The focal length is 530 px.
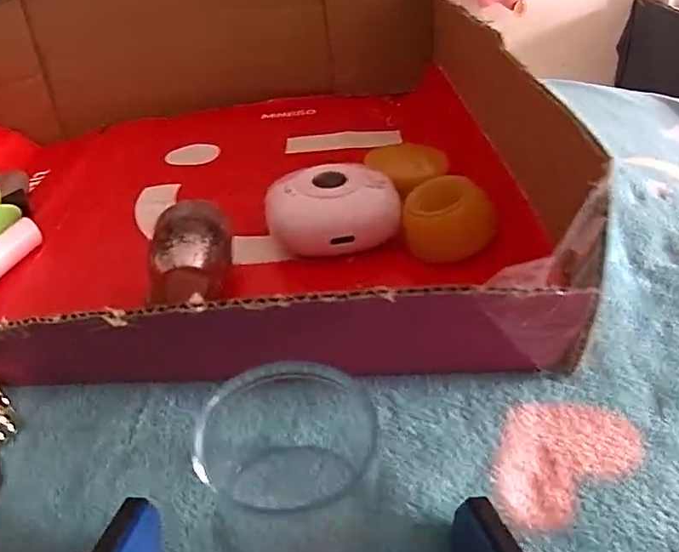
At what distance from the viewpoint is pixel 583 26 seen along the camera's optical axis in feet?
4.056

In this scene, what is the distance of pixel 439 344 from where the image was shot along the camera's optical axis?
13.6 cm

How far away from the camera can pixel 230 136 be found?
31.5 cm

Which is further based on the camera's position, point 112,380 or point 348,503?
point 112,380

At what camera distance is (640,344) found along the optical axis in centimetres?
15.7

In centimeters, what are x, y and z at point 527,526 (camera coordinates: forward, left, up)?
(11.1, -4.7, -5.9)

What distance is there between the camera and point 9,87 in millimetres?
328

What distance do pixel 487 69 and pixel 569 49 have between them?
1.350m

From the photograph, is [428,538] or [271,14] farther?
[271,14]

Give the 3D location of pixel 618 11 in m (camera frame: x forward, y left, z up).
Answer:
(1.198, -0.787, 0.788)

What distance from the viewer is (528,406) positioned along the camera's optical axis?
14.1 centimetres

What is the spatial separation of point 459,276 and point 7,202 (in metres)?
0.237

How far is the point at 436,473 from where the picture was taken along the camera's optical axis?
12.5cm

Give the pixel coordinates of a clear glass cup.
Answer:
(289,461)

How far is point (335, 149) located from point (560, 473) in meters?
0.213

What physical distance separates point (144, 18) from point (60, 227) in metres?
0.170

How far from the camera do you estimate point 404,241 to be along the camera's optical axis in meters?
0.196

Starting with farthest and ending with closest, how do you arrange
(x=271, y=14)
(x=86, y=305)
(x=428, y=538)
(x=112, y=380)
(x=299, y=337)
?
(x=271, y=14), (x=86, y=305), (x=112, y=380), (x=299, y=337), (x=428, y=538)
